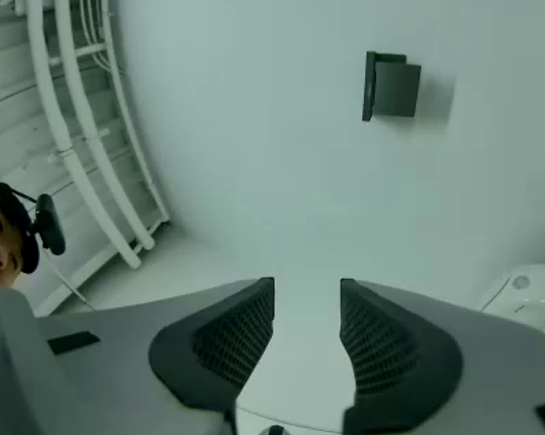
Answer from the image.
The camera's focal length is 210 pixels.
How far does the surface at (396, 341) sit from the surface at (375, 345), in centimeters?
1.8 centimetres.
How far does the surface at (445, 43) sit from the surface at (394, 330), in centimeters?
30.1 centimetres.
How far does the surface at (383, 335) sit from the surface at (416, 305), in centimeters?
1.8 centimetres.
Of the surface at (445, 43) and the surface at (394, 330), which has the smaller depth?
The surface at (394, 330).
the depth at the surface at (352, 299), in centimeters?
10.1 centimetres.
Estimate depth: the surface at (396, 341). Use centimeters.
6.7 centimetres.
Looking at this photo, what's the depth of the surface at (383, 335), in centimeters?
7.6 centimetres.
